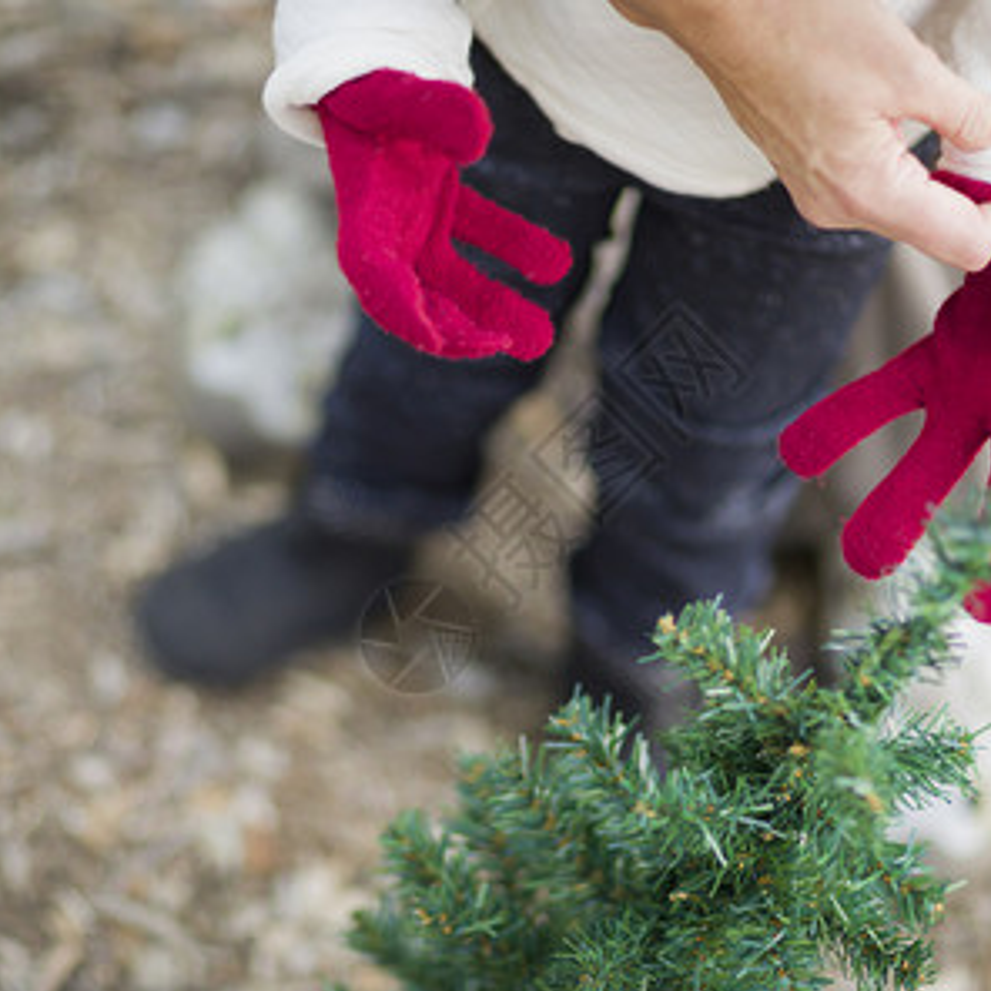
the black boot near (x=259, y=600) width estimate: 0.07 m.
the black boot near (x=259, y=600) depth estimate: 0.94 m.
